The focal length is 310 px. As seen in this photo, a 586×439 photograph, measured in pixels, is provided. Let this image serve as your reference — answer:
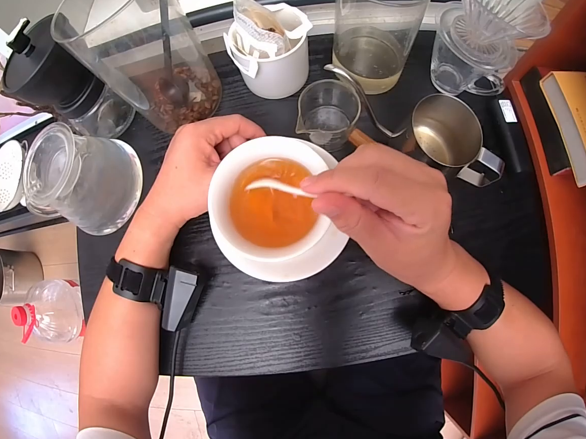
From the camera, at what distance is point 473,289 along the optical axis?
22.8cm

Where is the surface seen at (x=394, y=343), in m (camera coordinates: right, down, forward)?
(0.107, 0.131, 0.296)

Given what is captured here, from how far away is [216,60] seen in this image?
355 millimetres

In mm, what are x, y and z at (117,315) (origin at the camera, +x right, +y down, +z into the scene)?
(-170, 95, 257)

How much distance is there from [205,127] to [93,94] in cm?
14.8

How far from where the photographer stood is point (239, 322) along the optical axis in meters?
0.310

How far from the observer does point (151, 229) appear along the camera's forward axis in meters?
0.271

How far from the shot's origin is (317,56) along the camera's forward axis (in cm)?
34.5

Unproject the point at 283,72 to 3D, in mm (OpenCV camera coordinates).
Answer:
(-10, -152, 297)

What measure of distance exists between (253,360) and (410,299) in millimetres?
178

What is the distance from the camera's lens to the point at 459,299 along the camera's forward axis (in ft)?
0.759

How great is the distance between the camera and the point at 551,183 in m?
0.375

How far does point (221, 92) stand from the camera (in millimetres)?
345

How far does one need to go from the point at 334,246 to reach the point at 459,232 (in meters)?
0.145

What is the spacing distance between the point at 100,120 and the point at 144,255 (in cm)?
22.5

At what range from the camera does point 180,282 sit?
0.278 m

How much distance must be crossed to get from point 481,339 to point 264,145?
26.8 centimetres
